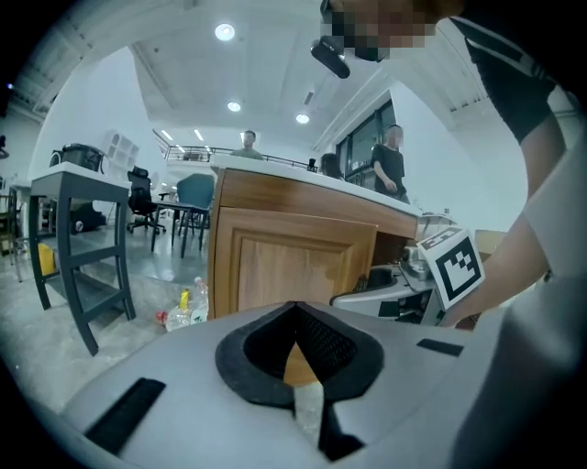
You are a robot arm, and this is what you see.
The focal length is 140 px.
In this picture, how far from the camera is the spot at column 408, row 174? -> Looks like 216.1cm.
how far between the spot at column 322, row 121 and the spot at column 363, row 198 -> About 653.0cm.
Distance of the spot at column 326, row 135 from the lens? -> That's 515.8cm.
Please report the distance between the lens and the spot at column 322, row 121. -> Depth: 481.8cm.
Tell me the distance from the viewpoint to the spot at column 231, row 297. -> That's 25.2cm.
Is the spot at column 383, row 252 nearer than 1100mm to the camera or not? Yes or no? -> Yes.
